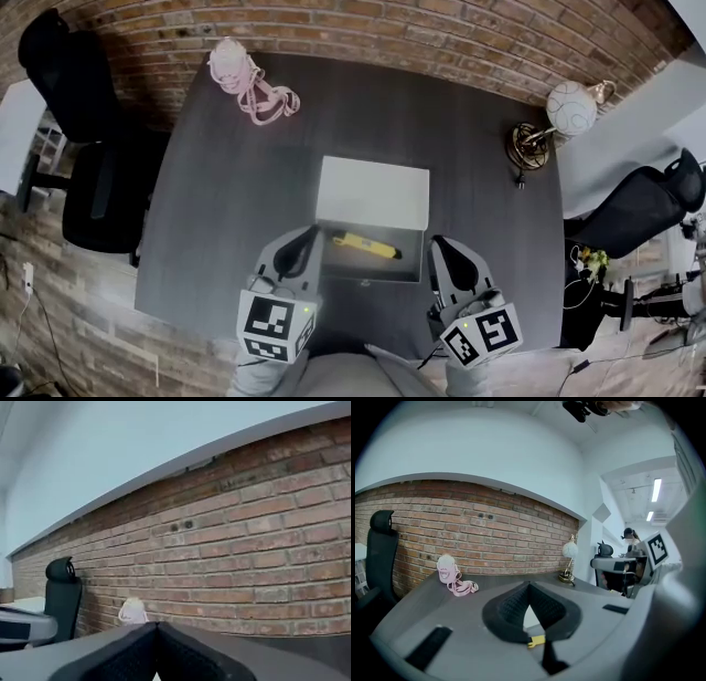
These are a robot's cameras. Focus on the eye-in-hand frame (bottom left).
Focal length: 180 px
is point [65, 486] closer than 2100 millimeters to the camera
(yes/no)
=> Yes
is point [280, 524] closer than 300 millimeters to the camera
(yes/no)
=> No
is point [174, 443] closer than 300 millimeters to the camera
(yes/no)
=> No
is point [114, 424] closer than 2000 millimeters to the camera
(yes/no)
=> Yes
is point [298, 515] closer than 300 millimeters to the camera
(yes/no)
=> No
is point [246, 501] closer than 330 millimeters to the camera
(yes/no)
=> No
